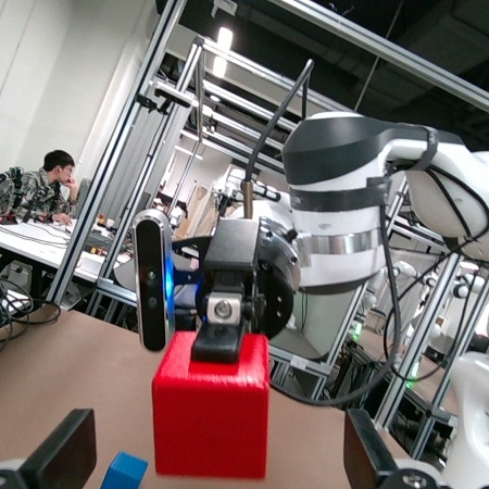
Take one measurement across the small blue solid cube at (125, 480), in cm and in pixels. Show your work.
Physical size ≈ 4.9 cm
Edges: (107, 473), (138, 486)
Size in the image = √((138 - 107)² + (486 - 473)²) = 34 px
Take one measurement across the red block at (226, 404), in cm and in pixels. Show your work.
Physical size ≈ 6.3 cm
Edges: (153, 404), (267, 404)
Size in the image = 267 - 153 = 114 px
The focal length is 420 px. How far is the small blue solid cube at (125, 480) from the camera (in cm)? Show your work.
Distance = focal length · physical size / size in the image = 420 · 4.9 / 34 = 60.5 cm
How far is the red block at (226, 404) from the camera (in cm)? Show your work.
Distance = focal length · physical size / size in the image = 420 · 6.3 / 114 = 23.2 cm
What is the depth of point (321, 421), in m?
1.343
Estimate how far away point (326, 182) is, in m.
0.421
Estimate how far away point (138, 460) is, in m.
0.653
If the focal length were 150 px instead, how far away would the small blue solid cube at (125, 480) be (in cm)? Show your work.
Distance = focal length · physical size / size in the image = 150 · 4.9 / 34 = 21.6 cm
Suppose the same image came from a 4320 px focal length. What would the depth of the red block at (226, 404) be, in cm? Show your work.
Distance = focal length · physical size / size in the image = 4320 · 6.3 / 114 = 238.7 cm
